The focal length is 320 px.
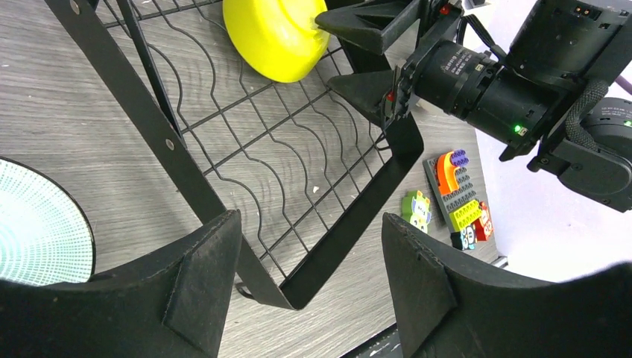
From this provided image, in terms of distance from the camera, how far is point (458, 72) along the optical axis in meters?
0.273

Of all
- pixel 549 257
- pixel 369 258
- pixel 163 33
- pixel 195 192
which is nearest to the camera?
pixel 195 192

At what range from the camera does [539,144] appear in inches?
10.63

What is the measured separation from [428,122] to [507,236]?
1.153 ft

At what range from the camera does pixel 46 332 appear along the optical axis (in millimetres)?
46

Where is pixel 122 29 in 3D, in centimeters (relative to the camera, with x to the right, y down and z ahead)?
(-15.4, -12.1, 25.3)

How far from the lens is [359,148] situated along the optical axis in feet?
1.359

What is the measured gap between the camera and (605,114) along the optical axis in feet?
0.801

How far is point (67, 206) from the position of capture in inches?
6.85

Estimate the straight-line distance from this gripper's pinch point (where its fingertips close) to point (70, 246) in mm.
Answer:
137

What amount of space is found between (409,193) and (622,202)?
270mm

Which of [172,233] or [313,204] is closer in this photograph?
[172,233]

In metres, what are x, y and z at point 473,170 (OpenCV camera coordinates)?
(0.339, -0.023, 0.689)

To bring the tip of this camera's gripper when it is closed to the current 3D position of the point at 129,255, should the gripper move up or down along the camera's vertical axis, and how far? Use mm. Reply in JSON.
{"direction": "down", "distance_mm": 38}

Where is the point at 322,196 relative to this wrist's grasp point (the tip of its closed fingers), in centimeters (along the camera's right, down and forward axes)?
(0.9, -0.1, 19.6)

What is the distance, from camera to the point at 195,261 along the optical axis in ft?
0.303

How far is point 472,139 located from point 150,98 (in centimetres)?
68.9

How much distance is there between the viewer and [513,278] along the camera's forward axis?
0.229ft

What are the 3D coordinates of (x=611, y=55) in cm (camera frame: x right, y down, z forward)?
(19.9, -8.5, 21.5)

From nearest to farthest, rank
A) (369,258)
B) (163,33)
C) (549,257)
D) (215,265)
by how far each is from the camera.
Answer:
(215,265) → (163,33) → (369,258) → (549,257)

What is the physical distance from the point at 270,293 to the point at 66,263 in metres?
0.131

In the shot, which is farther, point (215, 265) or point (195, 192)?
point (195, 192)

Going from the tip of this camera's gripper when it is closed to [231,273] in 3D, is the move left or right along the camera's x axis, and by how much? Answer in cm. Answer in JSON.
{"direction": "left", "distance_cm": 3.2}

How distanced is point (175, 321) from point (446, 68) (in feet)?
0.921

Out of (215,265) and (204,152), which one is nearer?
(215,265)

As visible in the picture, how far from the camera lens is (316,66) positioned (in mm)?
378

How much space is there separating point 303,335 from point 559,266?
0.611m
